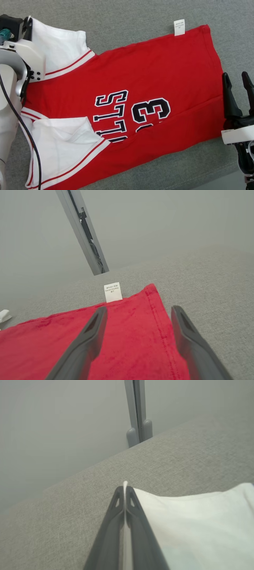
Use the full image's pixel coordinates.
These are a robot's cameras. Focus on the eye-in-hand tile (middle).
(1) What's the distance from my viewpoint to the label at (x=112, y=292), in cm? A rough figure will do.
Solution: 25
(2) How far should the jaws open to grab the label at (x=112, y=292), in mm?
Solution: 25
